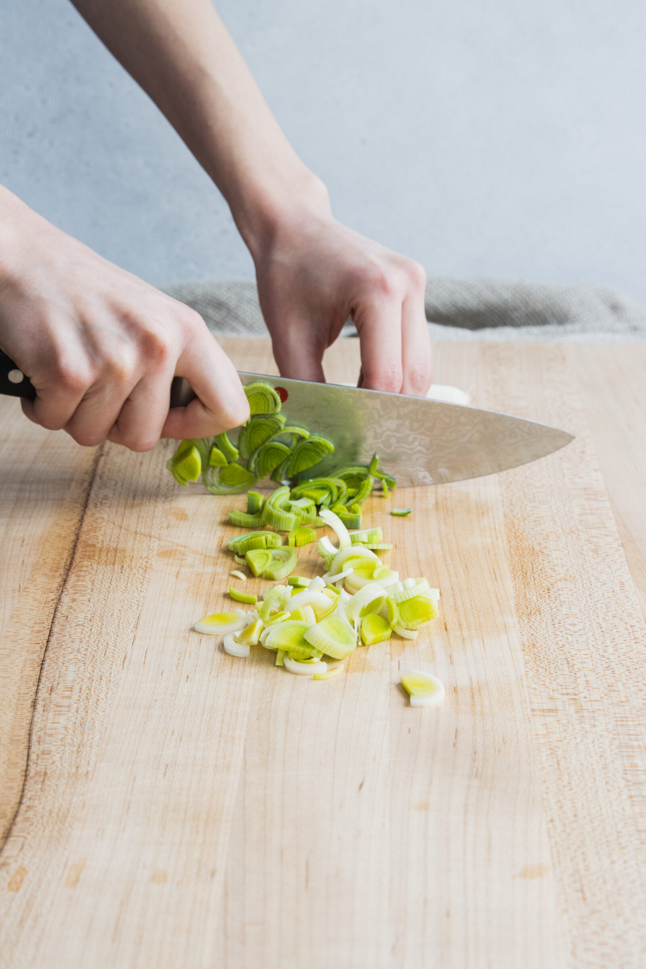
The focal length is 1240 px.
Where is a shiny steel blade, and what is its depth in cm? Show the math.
Position in the image: (412, 433)
Edge pixels: (240, 378), (571, 439)
Span in pixels = √((571 - 240)² + (439 - 378)²) = 337 px
Actual span ≈ 18.5 cm
Depth = focal length · actual span / span in pixels = 1240 · 18.5 / 337 = 68.1 cm
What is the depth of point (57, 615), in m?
0.599
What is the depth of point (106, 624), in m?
0.594
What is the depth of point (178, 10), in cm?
74.9
